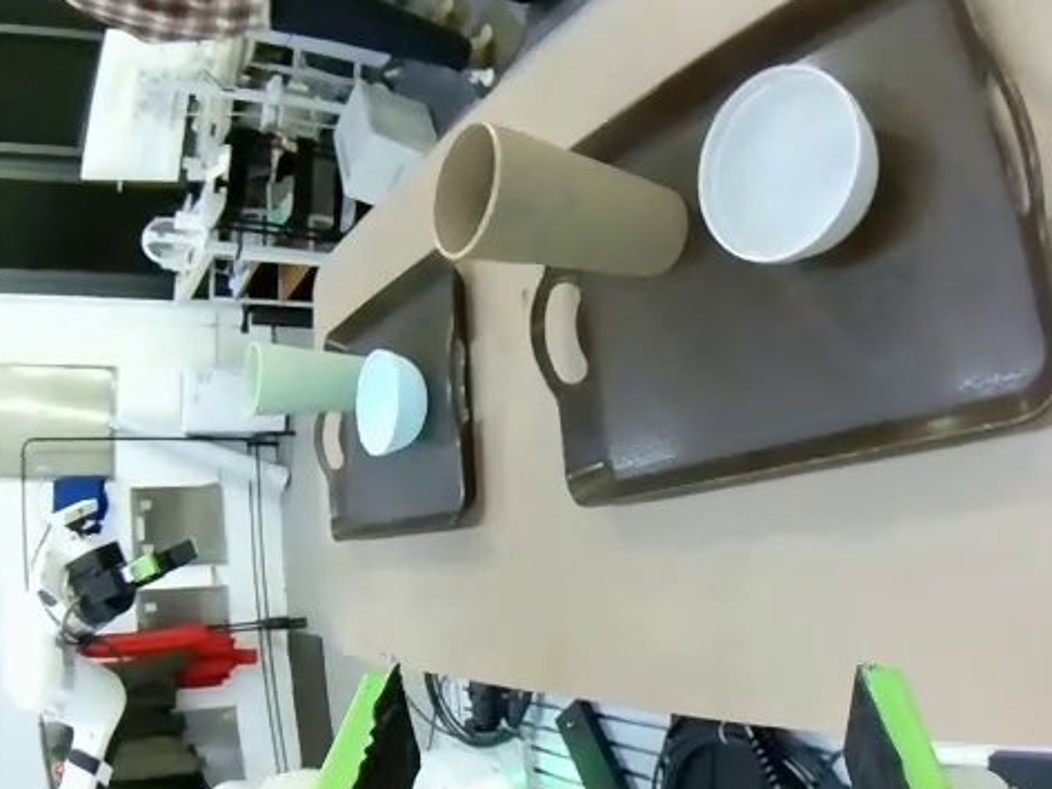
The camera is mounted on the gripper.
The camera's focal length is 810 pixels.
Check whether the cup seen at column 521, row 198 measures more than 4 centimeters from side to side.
Yep

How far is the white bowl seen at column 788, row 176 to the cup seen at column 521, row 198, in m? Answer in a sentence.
From the white bowl seen at column 788, row 176 to the cup seen at column 521, row 198 it is 0.164 meters.

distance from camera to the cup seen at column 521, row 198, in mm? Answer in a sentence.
The range from the camera to the cup seen at column 521, row 198 is 448 millimeters.

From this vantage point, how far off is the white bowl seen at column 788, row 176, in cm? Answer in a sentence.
Along the camera's viewing axis, the white bowl seen at column 788, row 176 is 46.9 centimeters out.

